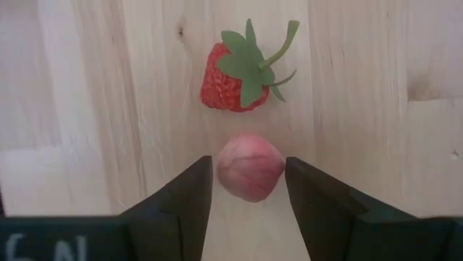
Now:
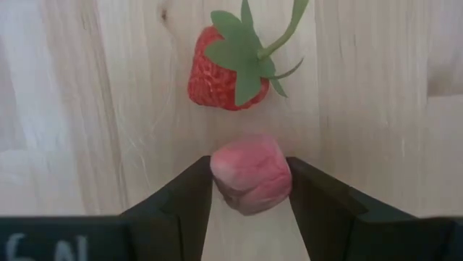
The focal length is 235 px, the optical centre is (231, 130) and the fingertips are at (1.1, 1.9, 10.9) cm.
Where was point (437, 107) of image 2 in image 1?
[418, 111]
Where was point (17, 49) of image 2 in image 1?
[57, 59]
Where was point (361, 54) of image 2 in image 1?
[349, 63]
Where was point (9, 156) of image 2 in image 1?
[47, 152]
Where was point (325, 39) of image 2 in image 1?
[317, 50]
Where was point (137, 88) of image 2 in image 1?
[157, 94]
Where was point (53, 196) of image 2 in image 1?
[82, 189]
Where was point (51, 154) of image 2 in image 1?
[82, 151]
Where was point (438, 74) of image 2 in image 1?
[416, 81]
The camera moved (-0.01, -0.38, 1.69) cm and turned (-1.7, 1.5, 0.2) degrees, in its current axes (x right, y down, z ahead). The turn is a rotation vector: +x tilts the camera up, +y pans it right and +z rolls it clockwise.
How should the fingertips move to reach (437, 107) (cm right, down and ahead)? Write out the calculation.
Match in image 1: (418, 111)
Lens distortion: small
With the camera's turn undone = (418, 111) rotated by (1.7, -1.5, -0.2) degrees = (409, 104)
Parallax in x = 409 - 437 = -28 px
Pixels from centre = 409 - 231 = 178 px
Depth = (focal length * move right - pixels from centre * move ahead) / parallax = (235 * (-0.01) - 178 * 1.69) / (-28) = (-2.35 - 300.82) / (-28) = -303.17 / (-28) = 10.8 cm
Right of the camera = (x - centre x) * depth / focal length = (437 - 231) * 10.8 / 235 = 9.5 cm
Down from the camera = (y - centre y) * depth / focal length = (107 - 130) * 10.8 / 235 = -1.1 cm
From the fingertips = (right, down, depth) - fingertips = (9.5, -1.1, 10.8) - (1.1, 1.9, 10.9) = (8.4, -3.0, -0.1) cm
Would the fingertips close on that exact spot? no
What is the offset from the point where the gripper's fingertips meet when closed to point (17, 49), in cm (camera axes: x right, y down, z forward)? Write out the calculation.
Match in image 1: (57, 59)
Lens distortion: small
With the camera's turn undone = (57, 59) rotated by (1.7, -1.5, -0.2) degrees = (45, 50)
Parallax in x = 45 - 17 = 28 px
Pixels from centre = 45 - 231 = -186 px
Depth = (focal length * move right - pixels from centre * move ahead) / parallax = (235 * (-0.01) - (-186) * 1.69) / 28 = (-2.35 - (-314.34)) / 28 = 311.99 / 28 = 11.1 cm
Right of the camera = (x - centre x) * depth / focal length = (17 - 231) * 11.1 / 235 = -10.1 cm
Down from the camera = (y - centre y) * depth / focal length = (49 - 130) * 11.1 / 235 = -3.8 cm
From the fingertips = (right, down, depth) - fingertips = (-10.1, -3.8, 11.1) - (1.1, 1.9, 10.9) = (-11.2, -5.7, 0.2) cm
Would the fingertips close on that exact spot? no
